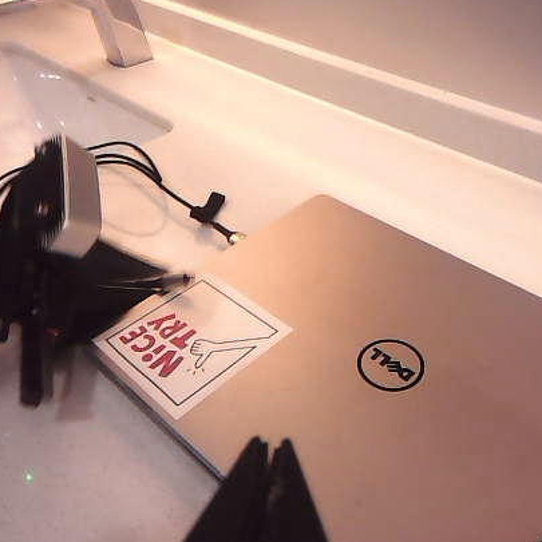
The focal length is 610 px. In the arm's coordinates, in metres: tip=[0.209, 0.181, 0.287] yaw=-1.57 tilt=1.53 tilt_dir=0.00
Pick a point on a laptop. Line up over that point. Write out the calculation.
Laptop: pixel (458, 414)
Where the gripper would land: below the image
Offset right in the image ≈ 0.081 m
Offset up in the image ≈ 0.164 m
Image right, in the arm's axes = (cos(yaw), sin(yaw)) = (cos(-1.57), sin(-1.57)) = (0.001, -1.000)
Image up, in the arm's axes = (-sin(yaw), cos(yaw)) = (1.000, 0.001)
Move = offset right · image right + offset up · image up = 0.081 · (0.001, -1.000) + 0.164 · (1.000, 0.001) = (0.164, -0.081) m
New position = tip + move = (0.209, 0.181) + (0.164, -0.081) = (0.373, 0.100) m
Length of the move = √(0.164² + (-0.081)²) = 0.183 m
Lined up already (within 0.02 m)? 0.183 ≥ 0.02, so no
